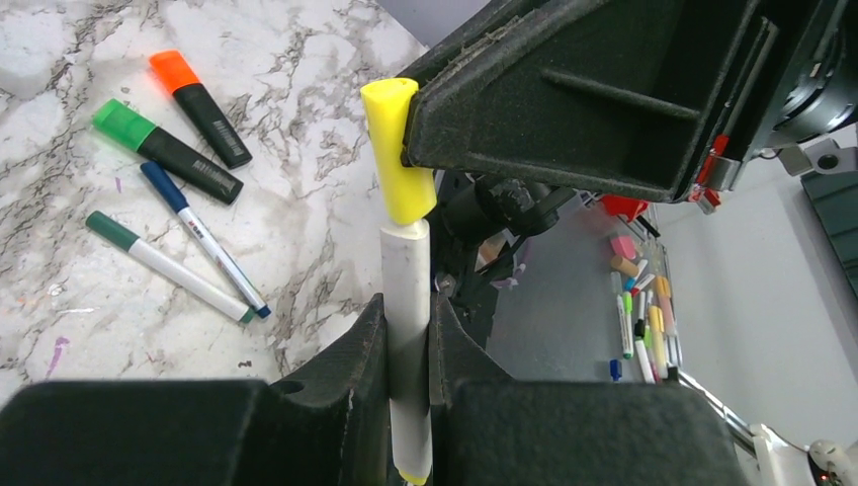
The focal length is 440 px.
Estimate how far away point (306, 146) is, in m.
0.429
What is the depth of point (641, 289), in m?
0.774
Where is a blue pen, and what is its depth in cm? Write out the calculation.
Location: (153, 172)
Edges: (146, 162), (267, 315)
Size in pixels = sqrt((267 - 146)^2 + (315 - 162)^2) = 195 px
True size ≈ 14.1 cm
Distance from the camera = focal length * true size / size in pixels = 440 * 14.1 / 195 = 31.8 cm
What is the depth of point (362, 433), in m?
0.074
